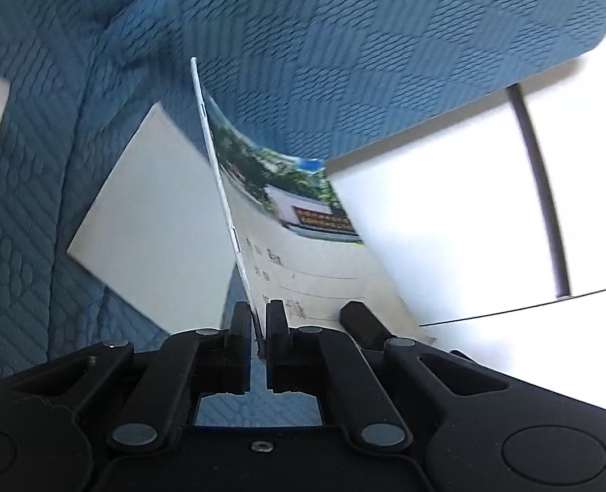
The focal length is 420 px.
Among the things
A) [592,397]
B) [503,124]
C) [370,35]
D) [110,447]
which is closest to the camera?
[110,447]

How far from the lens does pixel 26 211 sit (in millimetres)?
248

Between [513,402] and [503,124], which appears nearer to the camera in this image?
[513,402]

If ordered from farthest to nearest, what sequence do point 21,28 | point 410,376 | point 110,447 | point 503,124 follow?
point 503,124 → point 21,28 → point 410,376 → point 110,447

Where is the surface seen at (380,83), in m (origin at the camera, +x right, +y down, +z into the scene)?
(0.093, -0.187, 0.464)

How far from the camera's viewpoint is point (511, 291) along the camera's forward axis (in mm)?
550

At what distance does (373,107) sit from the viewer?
0.505 metres

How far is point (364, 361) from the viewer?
0.091 m

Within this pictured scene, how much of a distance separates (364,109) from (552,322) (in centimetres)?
38.9

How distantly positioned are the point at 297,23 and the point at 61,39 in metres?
0.217

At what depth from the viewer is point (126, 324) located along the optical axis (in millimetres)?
310

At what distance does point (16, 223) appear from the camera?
0.784ft

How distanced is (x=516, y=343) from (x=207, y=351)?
55.3 cm

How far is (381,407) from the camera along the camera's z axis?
2.81 inches

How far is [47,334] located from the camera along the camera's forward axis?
24.5 cm

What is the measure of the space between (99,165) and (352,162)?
1.485 ft

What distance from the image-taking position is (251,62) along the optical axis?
0.405m

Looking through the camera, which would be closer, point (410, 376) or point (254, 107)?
point (410, 376)

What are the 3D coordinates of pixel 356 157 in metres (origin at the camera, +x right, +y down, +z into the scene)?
(0.088, -0.143, 0.686)

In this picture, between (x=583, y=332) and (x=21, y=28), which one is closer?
(x=21, y=28)

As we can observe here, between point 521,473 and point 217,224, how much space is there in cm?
40.9

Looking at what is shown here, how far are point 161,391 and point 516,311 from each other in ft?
1.895

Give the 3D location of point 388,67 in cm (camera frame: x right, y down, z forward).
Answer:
(9.9, -19.7, 44.0)
